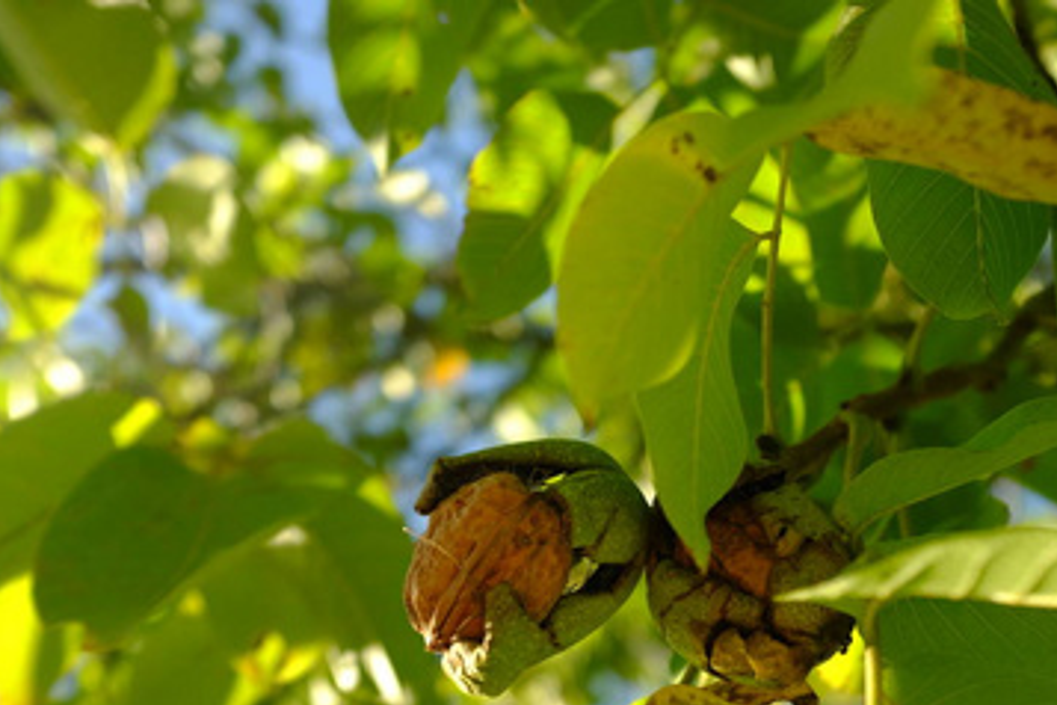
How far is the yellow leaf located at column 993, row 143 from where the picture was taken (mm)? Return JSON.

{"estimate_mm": 333}

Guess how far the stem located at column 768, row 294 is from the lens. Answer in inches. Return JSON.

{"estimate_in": 17.1}

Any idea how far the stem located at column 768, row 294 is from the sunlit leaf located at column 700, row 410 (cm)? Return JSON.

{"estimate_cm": 5.5}

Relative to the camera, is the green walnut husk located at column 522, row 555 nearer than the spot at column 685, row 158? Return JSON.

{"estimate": false}

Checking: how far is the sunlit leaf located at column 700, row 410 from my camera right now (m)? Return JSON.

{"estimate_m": 0.389}

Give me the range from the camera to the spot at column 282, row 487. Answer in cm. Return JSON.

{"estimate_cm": 53.7}

